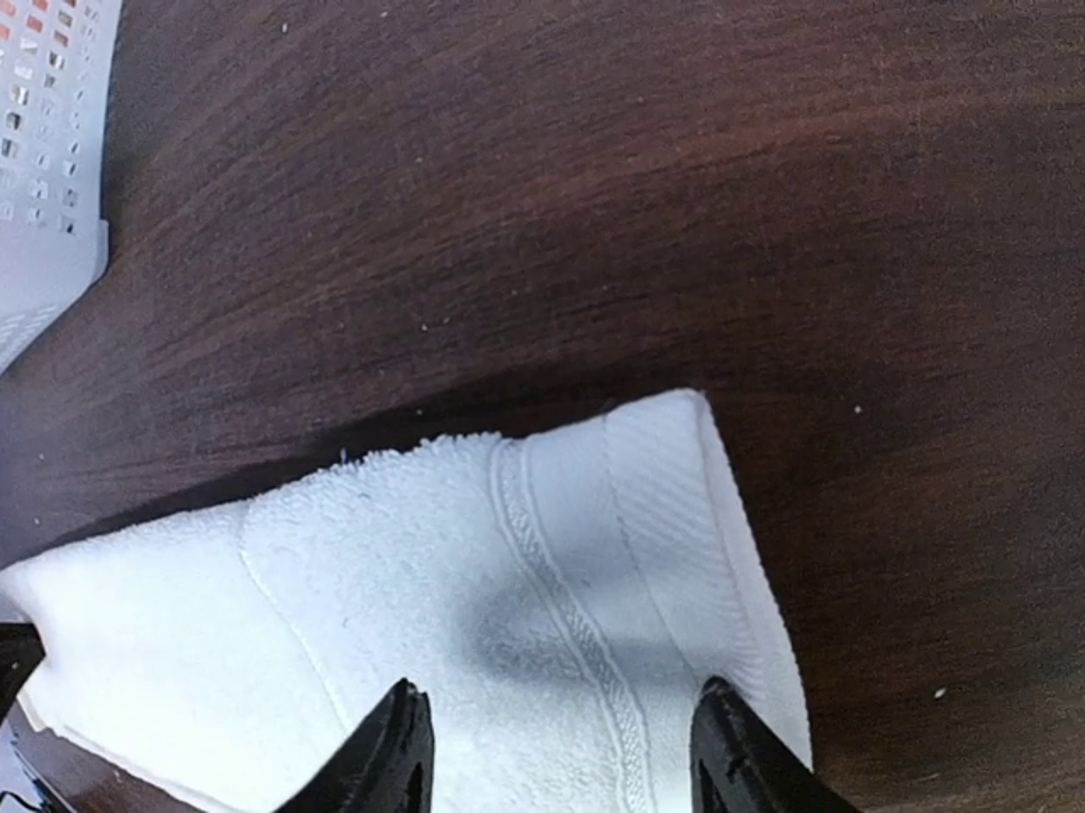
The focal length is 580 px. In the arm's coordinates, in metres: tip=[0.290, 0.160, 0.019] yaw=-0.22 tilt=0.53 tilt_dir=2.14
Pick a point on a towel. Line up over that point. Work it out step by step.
Towel: at (560, 583)
Where the gripper would land: (567, 701)
Offset right in the image ≈ 0.000 m
Offset up in the image ≈ 0.025 m
Image right, in the arm's axes = (cos(yaw), sin(yaw)) = (cos(-0.22), sin(-0.22)) = (0.976, -0.218)
Image up, in the arm's axes = (-sin(yaw), cos(yaw)) = (0.218, 0.976)
Move = offset right × image right + offset up × image up = 0.000 × (0.976, -0.218) + 0.025 × (0.218, 0.976) = (0.005, 0.024) m
Goal = tip + move = (0.290, 0.160) + (0.005, 0.024) = (0.295, 0.184) m
Length of the move = √(0.005² + 0.024²) = 0.025 m
Lined up already (within 0.02 m)? 0.025 ≥ 0.02, so no
